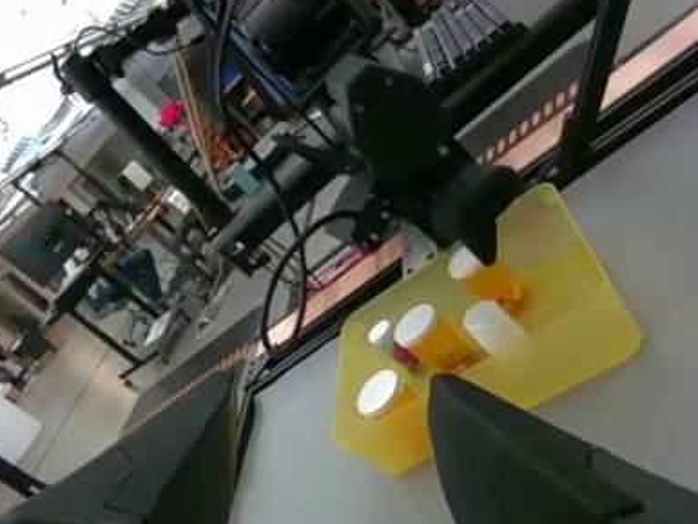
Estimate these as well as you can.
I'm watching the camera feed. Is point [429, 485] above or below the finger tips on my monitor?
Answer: below
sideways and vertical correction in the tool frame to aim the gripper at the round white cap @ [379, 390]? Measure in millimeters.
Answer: right by 71 millimeters, down by 192 millimeters
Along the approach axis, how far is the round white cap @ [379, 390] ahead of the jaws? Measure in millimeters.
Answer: 345 millimeters
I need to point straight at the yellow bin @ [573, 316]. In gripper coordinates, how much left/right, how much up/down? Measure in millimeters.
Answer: right by 185 millimeters, down by 93 millimeters
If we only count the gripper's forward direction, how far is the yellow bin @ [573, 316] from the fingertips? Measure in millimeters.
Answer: 269 millimeters
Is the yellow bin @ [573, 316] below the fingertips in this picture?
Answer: no
